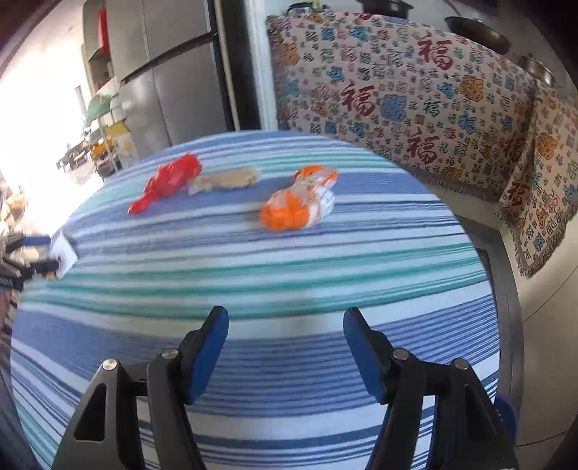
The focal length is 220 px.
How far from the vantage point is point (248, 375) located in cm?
12.2

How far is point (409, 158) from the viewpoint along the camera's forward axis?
0.65 m

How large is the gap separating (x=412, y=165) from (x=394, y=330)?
74.7 cm

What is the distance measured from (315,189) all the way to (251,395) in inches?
6.63

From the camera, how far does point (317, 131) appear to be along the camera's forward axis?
28.87 inches

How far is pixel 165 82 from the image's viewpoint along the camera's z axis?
2.359 feet

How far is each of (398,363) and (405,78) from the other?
2.477 ft

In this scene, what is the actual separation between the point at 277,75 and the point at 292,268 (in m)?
0.77

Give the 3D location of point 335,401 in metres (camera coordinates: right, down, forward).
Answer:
(0.030, 0.089, 0.108)

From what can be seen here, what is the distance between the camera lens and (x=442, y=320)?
13.3 centimetres

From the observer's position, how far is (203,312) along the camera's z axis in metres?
0.15

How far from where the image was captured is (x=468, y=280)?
5.96 inches

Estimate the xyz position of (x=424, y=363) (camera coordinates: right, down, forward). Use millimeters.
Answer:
(56, 45, 69)

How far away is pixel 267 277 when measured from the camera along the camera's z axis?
0.563ft

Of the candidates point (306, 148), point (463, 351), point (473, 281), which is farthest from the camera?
point (306, 148)

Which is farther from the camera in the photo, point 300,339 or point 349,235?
point 349,235

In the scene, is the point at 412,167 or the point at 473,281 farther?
the point at 412,167
